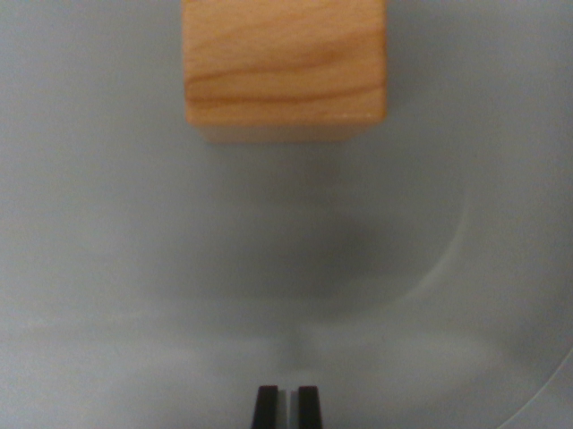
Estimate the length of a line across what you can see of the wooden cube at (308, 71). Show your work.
True size ≈ 4.4 cm
Endpoints: (183, 71), (387, 71)
Size in the image = 387 − 183 = 204 px
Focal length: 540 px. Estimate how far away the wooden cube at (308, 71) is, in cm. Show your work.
Depth = focal length × true size ÷ size in the image = 540 × 4.4 ÷ 204 = 11.6 cm
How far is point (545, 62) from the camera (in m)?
0.167
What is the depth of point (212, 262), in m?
0.163
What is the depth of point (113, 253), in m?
0.160
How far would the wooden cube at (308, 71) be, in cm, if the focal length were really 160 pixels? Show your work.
Depth = focal length × true size ÷ size in the image = 160 × 4.4 ÷ 204 = 3.5 cm
